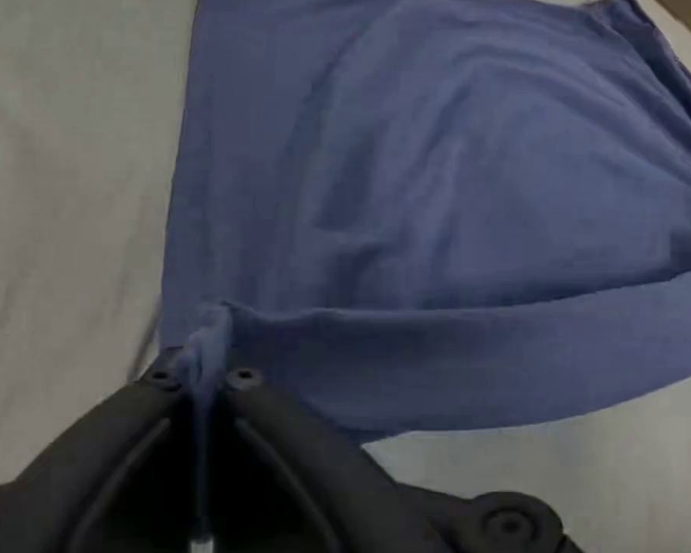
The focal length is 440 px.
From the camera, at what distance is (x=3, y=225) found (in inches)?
7.61

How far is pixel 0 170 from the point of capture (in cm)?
20.6

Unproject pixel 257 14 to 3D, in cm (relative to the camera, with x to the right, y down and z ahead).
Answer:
(-6.5, -22.2, 32.4)

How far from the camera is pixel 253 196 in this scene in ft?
0.779

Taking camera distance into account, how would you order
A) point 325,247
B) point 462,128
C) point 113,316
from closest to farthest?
point 113,316
point 325,247
point 462,128

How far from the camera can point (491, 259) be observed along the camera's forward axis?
0.793ft

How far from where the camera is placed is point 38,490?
5.3cm

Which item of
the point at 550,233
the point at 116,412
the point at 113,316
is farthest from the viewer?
the point at 550,233

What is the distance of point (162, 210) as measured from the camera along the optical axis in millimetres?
224

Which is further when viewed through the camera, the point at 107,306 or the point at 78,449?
the point at 107,306

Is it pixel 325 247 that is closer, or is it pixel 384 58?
pixel 325 247

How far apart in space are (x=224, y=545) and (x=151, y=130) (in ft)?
0.787

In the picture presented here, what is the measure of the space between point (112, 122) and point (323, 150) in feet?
0.459

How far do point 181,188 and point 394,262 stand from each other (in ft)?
0.409

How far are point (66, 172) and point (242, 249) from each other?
4.76 inches

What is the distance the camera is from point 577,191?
28.5cm

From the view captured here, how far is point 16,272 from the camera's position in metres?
0.186

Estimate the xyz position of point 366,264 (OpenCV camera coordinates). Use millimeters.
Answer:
(11, -6, 225)

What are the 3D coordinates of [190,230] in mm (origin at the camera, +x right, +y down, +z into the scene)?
(-82, -23, 223)

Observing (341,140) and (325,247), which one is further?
(341,140)

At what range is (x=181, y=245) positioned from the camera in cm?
21.7

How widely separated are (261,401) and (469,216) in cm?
19.7

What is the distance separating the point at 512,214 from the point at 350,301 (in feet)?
0.395
